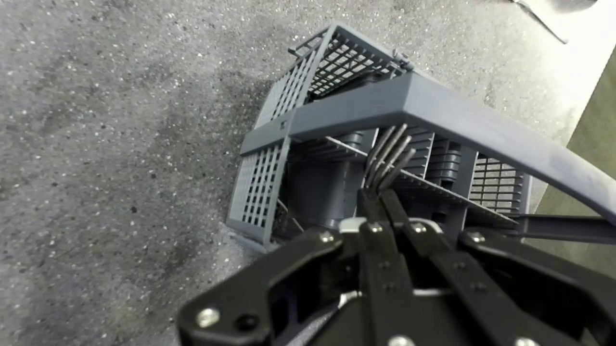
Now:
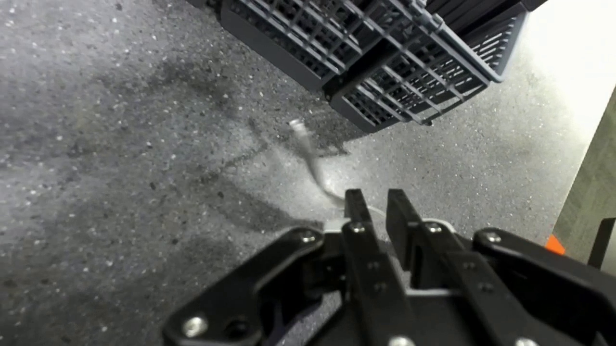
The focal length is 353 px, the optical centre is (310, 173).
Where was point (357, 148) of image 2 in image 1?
hidden
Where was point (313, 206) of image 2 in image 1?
hidden
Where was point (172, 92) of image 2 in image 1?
[182, 271]
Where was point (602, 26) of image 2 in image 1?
[563, 79]
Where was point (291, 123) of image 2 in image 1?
hidden
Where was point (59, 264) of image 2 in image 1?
out of view
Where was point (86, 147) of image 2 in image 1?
[122, 337]
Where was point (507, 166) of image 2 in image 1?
hidden
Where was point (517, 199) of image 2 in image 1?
hidden
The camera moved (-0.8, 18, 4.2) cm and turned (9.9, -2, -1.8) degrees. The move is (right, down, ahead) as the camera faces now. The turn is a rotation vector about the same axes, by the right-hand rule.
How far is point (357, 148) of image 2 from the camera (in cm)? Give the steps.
Same point in image 1: hidden, so can't triangulate
Estimated depth ~ 28.9 cm
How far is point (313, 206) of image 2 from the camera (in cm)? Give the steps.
Same point in image 1: hidden, so can't triangulate
Estimated depth ~ 26.2 cm
